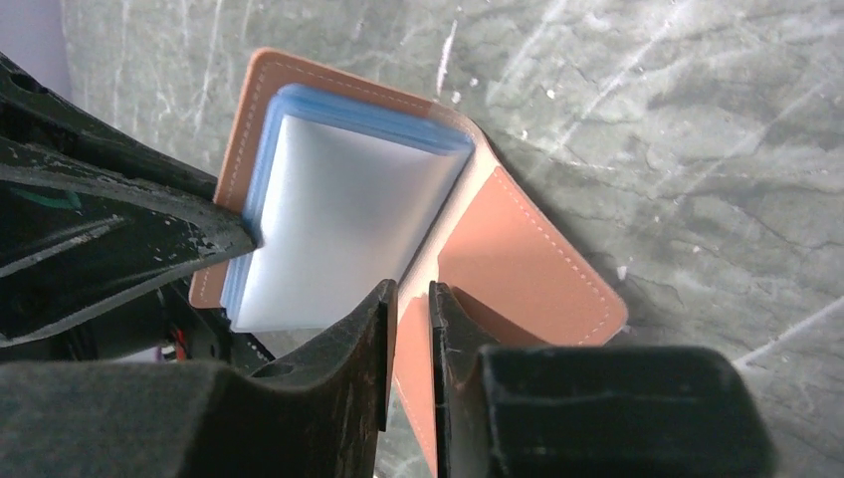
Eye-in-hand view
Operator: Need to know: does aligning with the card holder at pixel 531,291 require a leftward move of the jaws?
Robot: No
